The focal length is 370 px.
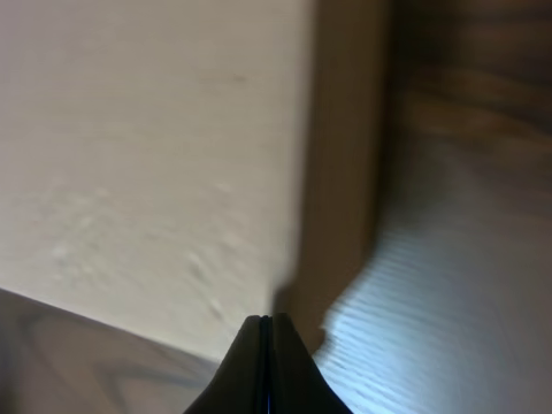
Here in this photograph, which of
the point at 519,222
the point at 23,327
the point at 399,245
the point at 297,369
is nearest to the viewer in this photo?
the point at 297,369

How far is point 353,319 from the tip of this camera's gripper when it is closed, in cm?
11.5

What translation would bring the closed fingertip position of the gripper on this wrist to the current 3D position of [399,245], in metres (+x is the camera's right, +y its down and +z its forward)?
(0.063, -0.016, 0.090)

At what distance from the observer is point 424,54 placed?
6.71 inches

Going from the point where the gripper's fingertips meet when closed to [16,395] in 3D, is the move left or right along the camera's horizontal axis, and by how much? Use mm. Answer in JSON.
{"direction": "left", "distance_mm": 246}

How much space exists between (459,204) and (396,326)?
0.068m

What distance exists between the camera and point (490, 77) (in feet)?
0.527

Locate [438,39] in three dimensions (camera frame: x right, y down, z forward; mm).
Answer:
(73, -75, 167)

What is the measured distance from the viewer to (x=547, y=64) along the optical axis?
5.97 inches

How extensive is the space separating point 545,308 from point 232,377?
6.27 inches

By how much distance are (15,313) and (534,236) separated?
0.400 m

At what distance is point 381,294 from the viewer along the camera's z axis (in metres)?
0.191

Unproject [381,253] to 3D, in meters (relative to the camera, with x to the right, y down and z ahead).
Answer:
(0.053, 0.023, 0.189)

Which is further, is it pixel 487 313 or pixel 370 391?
pixel 370 391

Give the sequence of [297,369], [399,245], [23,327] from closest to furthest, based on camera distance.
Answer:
[297,369] → [399,245] → [23,327]

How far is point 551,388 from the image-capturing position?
6.43 inches

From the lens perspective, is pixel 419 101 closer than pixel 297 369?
No

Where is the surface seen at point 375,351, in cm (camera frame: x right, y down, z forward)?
(5.2, 7.5, 19.5)

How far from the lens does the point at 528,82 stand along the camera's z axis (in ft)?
0.508

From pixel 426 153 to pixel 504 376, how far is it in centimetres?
10.8

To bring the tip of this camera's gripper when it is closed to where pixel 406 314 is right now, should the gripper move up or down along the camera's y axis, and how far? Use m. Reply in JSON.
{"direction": "down", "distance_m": 0.019}

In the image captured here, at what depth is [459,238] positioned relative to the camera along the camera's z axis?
0.173 metres

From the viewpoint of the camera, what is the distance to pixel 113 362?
0.285m

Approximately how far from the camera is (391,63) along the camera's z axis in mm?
177

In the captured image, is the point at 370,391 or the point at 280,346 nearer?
the point at 280,346

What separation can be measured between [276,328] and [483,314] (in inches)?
5.26
